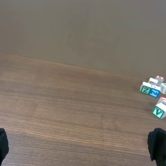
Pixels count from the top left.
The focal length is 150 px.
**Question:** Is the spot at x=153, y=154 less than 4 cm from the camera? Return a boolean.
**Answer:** false

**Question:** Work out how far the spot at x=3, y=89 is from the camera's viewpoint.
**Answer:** ~40.4 cm

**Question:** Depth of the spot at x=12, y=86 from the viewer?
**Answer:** ~42.2 cm

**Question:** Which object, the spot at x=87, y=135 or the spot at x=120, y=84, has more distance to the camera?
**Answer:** the spot at x=120, y=84

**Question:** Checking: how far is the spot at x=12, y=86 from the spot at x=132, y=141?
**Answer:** ~34.6 cm

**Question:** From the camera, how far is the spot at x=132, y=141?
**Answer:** ~33.1 cm

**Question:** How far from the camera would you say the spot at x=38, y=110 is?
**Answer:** ~36.2 cm

